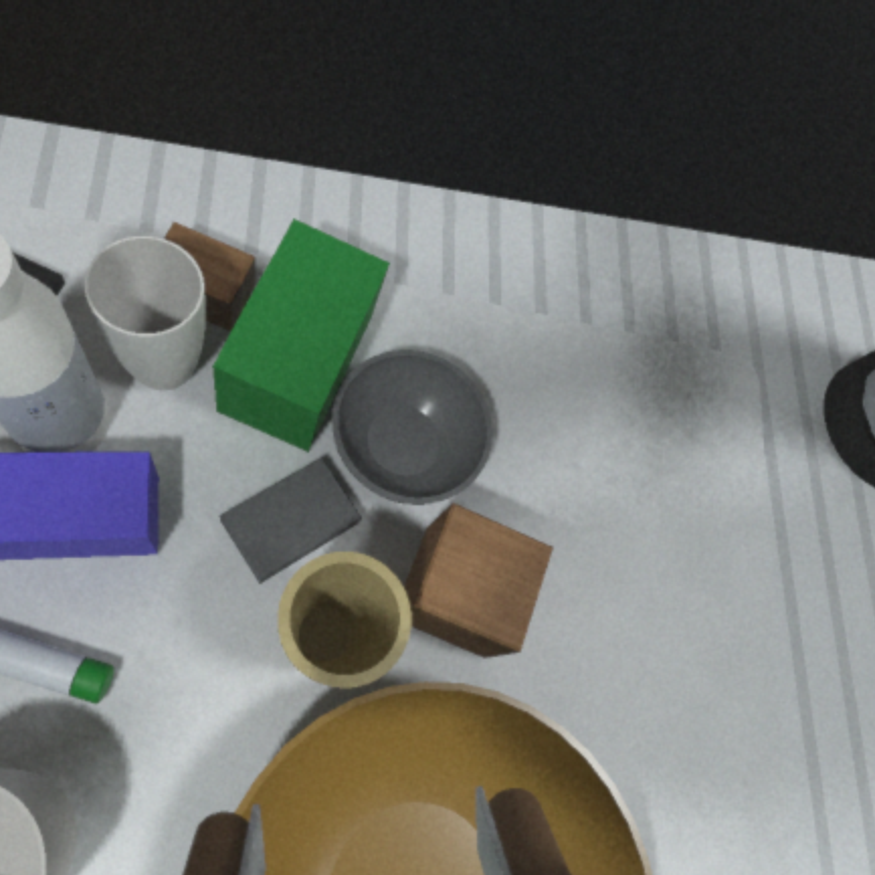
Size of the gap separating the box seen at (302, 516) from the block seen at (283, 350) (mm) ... 8
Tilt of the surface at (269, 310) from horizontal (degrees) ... 0
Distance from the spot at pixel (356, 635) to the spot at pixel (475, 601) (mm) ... 61
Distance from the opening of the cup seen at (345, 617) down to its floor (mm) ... 69
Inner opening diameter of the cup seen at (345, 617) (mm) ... 42
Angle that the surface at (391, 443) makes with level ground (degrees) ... 0
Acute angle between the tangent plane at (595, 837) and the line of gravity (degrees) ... 36
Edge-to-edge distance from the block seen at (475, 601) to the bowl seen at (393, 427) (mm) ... 6
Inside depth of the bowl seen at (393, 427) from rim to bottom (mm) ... 22
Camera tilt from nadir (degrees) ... 26
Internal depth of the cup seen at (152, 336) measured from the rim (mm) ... 67
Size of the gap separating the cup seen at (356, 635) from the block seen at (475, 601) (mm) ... 9
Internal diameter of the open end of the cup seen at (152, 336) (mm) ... 44
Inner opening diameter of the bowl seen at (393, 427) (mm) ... 75
